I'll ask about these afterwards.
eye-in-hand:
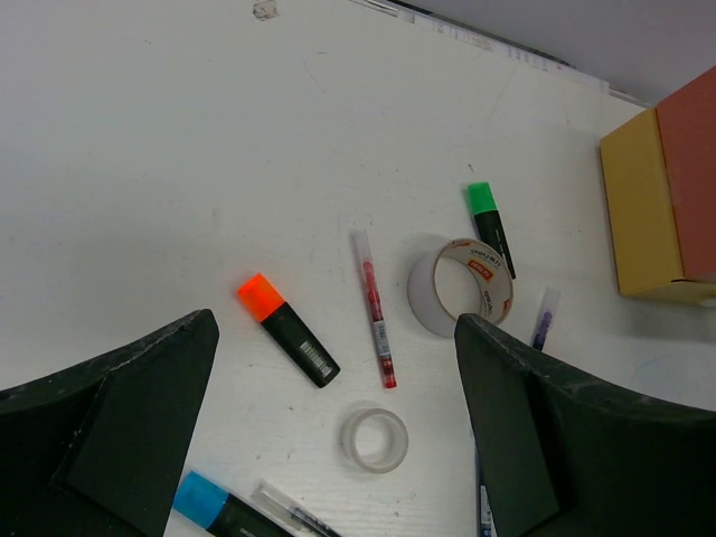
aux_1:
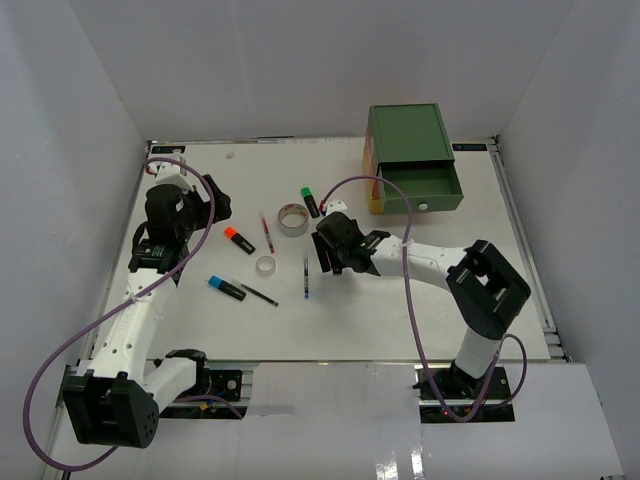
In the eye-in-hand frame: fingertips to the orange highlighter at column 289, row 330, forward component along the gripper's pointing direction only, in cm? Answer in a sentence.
The gripper's remaining advance to be level with the orange highlighter at column 289, row 330 is 10.5 cm.

